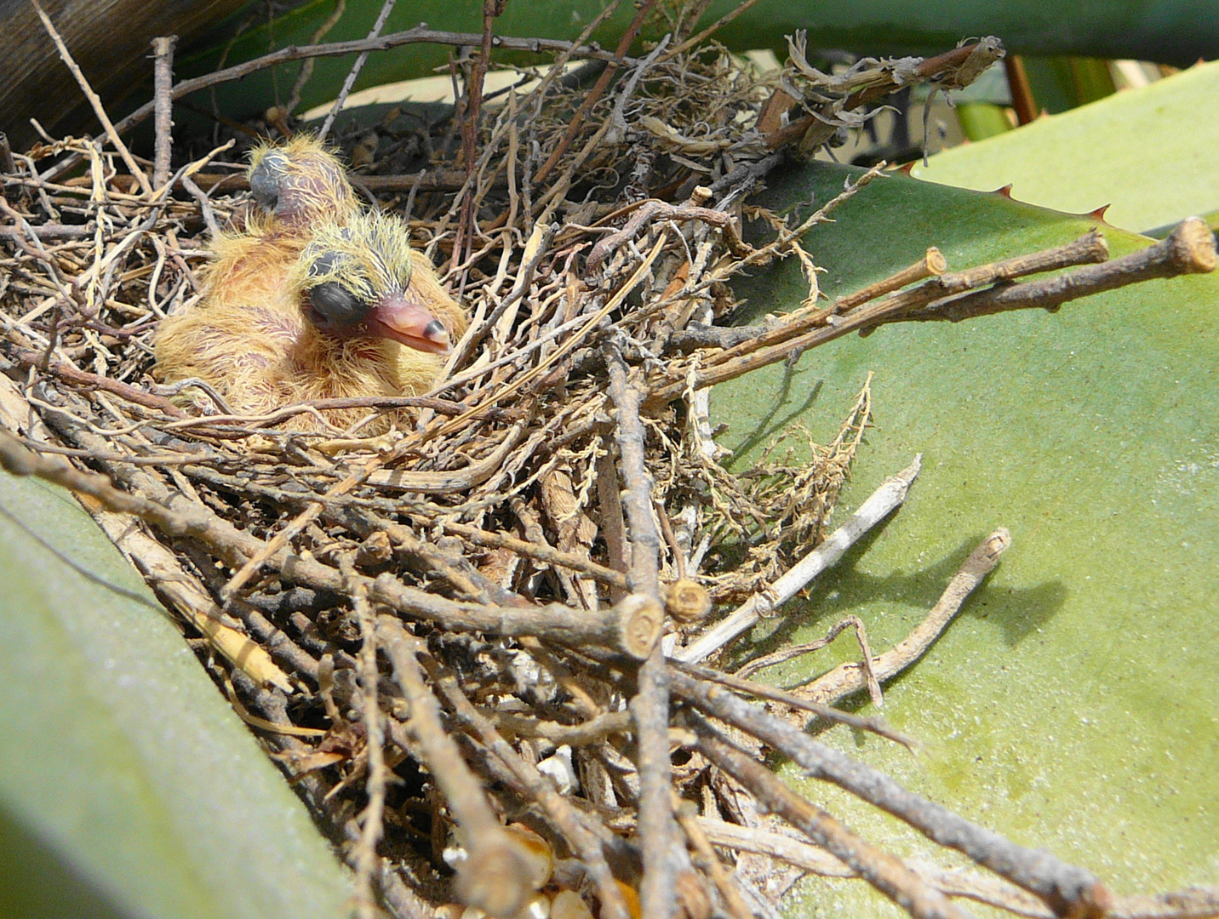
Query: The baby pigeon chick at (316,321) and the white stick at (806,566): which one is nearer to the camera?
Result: the white stick
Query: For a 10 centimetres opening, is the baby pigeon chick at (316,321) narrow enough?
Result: yes
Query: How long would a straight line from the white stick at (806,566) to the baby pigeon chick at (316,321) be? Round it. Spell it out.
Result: fourteen centimetres
